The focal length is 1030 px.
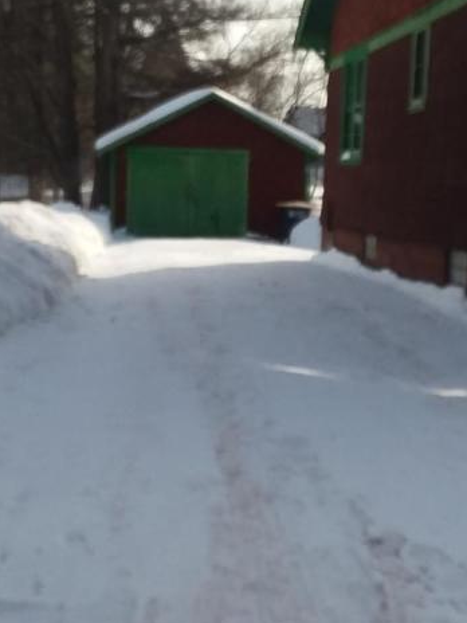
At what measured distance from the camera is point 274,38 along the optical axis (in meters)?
36.1

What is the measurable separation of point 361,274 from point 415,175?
7.24 feet

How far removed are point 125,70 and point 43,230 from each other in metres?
21.1

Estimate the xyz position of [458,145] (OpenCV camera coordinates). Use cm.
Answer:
(262, -193, 1188)

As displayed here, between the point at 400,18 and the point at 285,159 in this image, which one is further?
the point at 285,159

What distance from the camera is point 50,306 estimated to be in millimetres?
11225

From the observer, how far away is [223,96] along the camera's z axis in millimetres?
27048

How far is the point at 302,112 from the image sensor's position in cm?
5379

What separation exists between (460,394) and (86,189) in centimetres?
5577

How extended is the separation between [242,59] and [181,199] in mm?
10895

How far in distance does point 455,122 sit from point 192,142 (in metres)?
16.0

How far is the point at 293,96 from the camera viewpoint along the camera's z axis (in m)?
50.1

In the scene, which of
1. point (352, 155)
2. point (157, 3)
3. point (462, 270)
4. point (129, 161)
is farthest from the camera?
point (157, 3)

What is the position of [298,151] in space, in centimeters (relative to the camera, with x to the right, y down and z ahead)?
(183, -450, 2876)

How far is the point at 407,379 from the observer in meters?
7.88

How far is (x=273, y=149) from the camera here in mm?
28321

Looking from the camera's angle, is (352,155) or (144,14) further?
(144,14)

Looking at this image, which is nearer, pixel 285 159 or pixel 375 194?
pixel 375 194

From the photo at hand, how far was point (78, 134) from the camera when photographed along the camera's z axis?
38.5 m

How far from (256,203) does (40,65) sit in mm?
12769

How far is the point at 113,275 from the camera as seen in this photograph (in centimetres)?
1549

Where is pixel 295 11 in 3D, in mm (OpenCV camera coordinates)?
(2201, -10584, 35956)

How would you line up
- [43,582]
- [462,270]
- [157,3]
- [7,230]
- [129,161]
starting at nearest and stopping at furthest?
[43,582] < [462,270] < [7,230] < [129,161] < [157,3]
